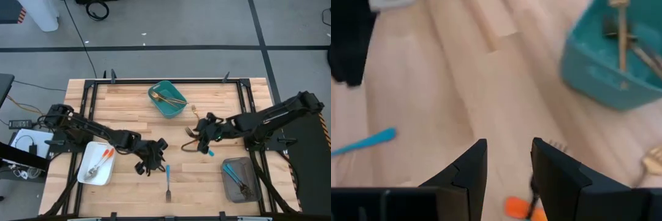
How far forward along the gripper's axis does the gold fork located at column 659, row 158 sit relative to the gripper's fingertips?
0.114 m

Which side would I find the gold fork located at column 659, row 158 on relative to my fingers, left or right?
right

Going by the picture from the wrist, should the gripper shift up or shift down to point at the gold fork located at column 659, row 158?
down

